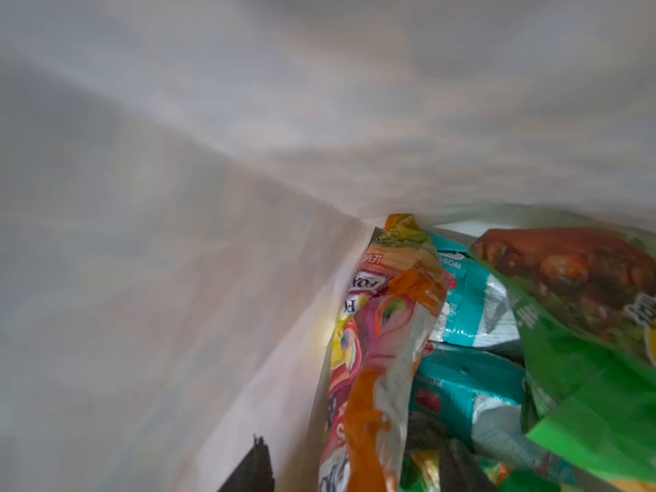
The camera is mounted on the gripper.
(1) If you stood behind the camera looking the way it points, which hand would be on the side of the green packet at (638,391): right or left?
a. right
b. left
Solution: a.
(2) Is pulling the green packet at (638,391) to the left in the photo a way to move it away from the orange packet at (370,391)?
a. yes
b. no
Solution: b.
